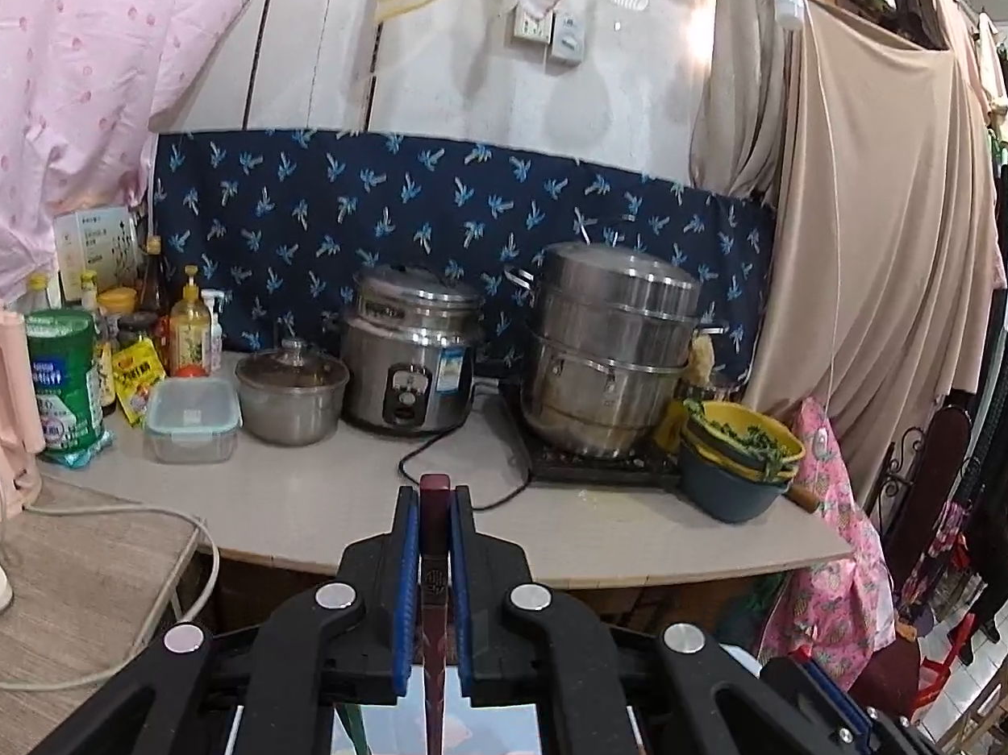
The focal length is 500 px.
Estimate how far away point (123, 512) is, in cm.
49.2
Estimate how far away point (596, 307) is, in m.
0.697
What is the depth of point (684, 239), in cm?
102.2
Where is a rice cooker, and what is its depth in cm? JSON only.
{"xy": [412, 329], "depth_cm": 78.4}
